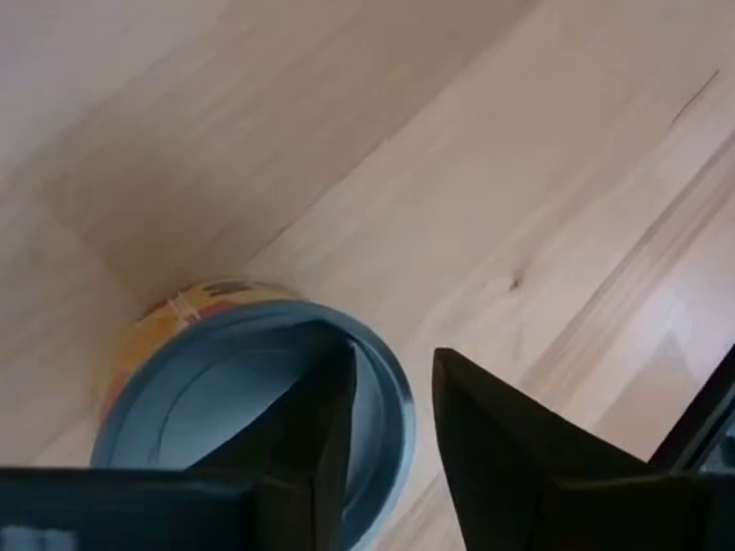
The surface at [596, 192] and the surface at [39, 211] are six inches apart.
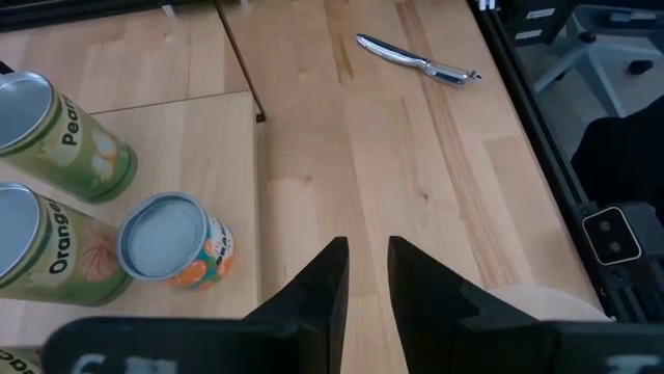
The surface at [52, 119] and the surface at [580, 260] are eighteen inches apart.
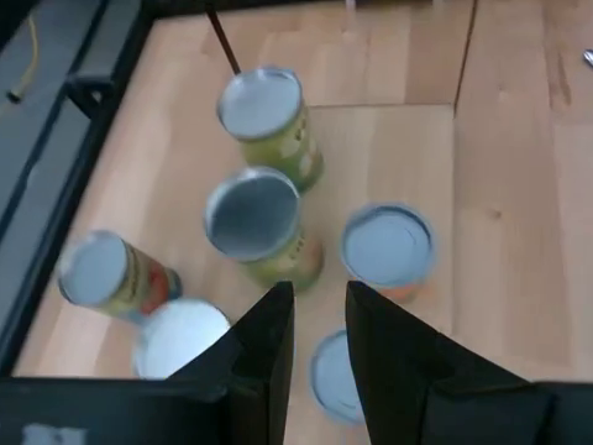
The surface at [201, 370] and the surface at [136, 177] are nineteen inches apart.
